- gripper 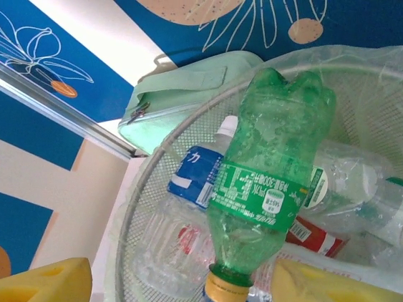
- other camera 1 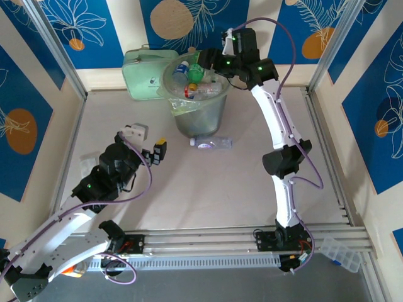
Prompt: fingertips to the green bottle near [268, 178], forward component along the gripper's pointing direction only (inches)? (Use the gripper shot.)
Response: 3.1

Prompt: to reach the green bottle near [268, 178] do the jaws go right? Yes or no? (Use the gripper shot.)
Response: yes

